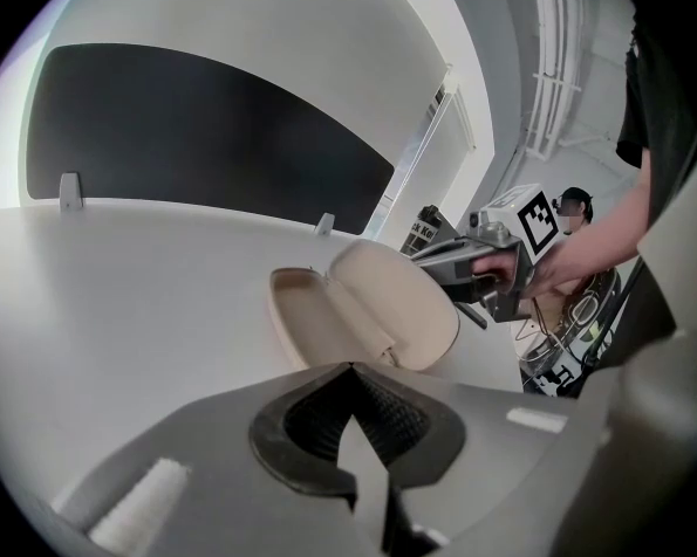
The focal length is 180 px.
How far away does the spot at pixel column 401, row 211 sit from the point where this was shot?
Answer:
approximately 41.1 in
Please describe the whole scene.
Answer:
A gripper points over a white table with an open beige case on it, and a dark panel stands along the table's far edge. On the right, a person's arm holds another gripper device with a black and white marker on it. Another person wearing a dark cap is in the background.
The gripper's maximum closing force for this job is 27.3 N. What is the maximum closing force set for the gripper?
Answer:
The maximum closing force is set to 27.3 N.
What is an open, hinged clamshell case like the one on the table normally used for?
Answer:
It is normally used to store and protect small items while they are carried around.
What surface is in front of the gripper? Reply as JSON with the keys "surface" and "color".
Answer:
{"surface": "table", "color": "white"}
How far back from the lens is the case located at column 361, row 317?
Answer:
approximately 7.7 in
